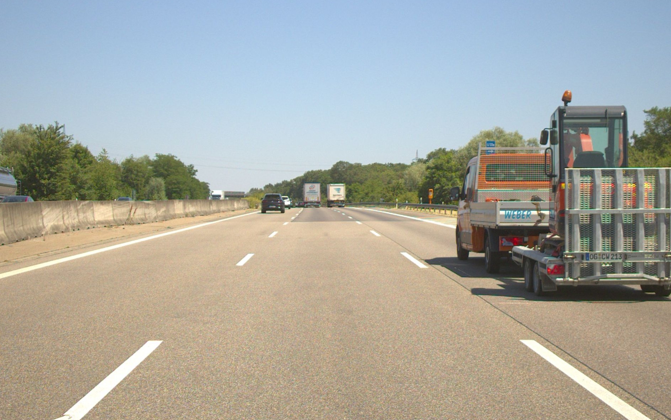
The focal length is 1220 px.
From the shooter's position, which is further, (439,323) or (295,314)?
(295,314)

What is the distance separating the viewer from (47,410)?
8.40 metres

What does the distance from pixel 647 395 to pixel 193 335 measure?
5299 millimetres

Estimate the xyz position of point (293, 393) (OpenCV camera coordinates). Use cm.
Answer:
(-32, 139, 928)

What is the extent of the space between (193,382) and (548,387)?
2802 mm

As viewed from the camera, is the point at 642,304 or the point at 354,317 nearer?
the point at 354,317

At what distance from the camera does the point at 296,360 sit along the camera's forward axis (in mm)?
10998

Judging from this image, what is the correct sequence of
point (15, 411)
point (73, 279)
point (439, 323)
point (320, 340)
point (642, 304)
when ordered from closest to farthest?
point (15, 411) < point (320, 340) < point (439, 323) < point (642, 304) < point (73, 279)

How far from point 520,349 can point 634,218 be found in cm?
450

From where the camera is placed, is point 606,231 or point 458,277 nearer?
point 606,231

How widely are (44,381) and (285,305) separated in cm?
677

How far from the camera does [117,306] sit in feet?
52.4

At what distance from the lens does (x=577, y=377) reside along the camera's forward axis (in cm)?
1007

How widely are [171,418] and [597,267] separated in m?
8.78

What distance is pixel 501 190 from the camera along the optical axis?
22.9 metres

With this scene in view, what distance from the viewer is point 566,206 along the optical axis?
1995cm

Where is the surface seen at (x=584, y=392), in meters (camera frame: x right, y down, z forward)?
(1.89, 1.37, 9.22)

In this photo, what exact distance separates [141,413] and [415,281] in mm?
12397

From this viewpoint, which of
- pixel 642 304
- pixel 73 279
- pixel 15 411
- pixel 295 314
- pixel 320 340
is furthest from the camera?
pixel 73 279

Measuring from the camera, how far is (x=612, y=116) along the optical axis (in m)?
16.0

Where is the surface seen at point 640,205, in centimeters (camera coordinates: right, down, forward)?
(391, -6, 1559)

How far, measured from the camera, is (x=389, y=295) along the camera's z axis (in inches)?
697

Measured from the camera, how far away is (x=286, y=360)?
431 inches
